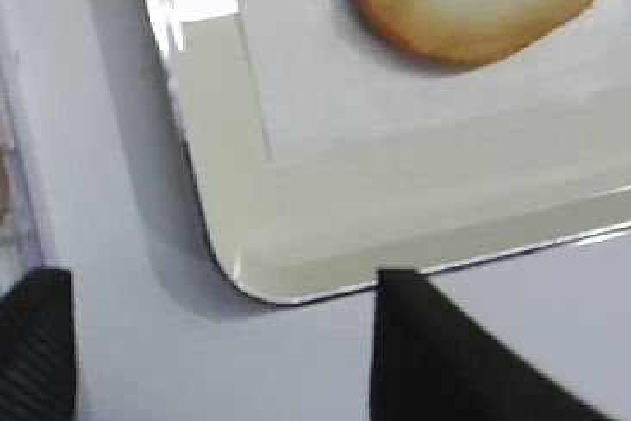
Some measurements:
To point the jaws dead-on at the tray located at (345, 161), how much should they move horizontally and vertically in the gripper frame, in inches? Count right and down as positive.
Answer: [1.9, 2.2]
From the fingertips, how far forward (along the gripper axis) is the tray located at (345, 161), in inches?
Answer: 7.5
